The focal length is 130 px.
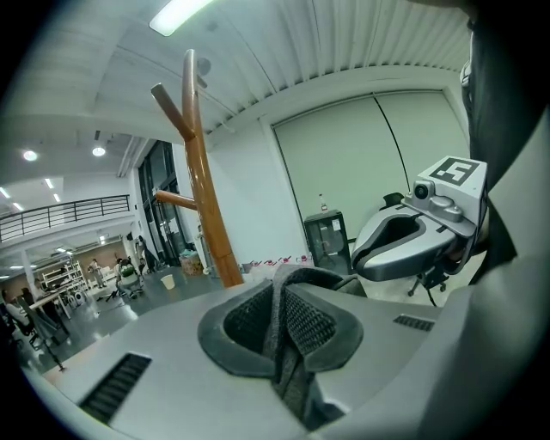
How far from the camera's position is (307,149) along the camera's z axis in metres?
1.808

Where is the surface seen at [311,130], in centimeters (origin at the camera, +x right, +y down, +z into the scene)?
(55.5, -136.3, 173.1)

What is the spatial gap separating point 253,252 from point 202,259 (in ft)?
4.236

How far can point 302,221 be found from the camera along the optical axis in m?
2.019

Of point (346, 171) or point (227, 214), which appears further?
point (227, 214)

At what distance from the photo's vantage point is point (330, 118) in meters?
1.607

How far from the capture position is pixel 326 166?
5.776 ft

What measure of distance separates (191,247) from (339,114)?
14.358 ft

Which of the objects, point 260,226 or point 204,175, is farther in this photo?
point 260,226

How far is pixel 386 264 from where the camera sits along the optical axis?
8.6 centimetres

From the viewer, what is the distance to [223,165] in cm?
209.0

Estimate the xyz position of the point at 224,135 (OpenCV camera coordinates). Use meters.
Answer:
(-0.896, -1.479, 1.982)

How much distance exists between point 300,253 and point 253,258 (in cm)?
82.4

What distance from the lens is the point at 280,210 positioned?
6.304 feet

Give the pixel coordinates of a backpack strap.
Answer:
(296, 381)

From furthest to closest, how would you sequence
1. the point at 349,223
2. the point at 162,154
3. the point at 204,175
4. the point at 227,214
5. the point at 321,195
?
the point at 162,154 > the point at 227,214 > the point at 349,223 > the point at 321,195 > the point at 204,175

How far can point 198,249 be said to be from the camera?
2.528 m

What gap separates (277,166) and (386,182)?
1644 millimetres
